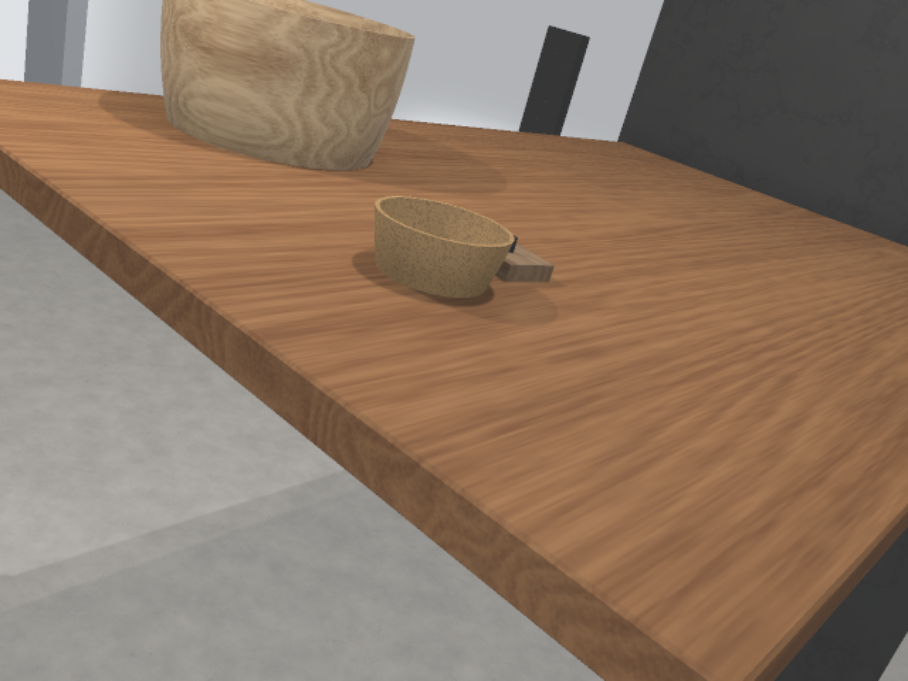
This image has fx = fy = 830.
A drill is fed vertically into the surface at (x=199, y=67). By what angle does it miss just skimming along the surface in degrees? 7 degrees
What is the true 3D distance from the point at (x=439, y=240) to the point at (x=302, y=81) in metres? 0.269 m
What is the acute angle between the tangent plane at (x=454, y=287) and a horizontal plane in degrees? 75 degrees
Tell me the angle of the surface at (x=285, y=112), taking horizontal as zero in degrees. 80 degrees
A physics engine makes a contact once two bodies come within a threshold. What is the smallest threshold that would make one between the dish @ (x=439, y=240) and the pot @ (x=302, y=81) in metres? 0.182 m
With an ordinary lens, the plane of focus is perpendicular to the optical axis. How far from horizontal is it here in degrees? 68 degrees
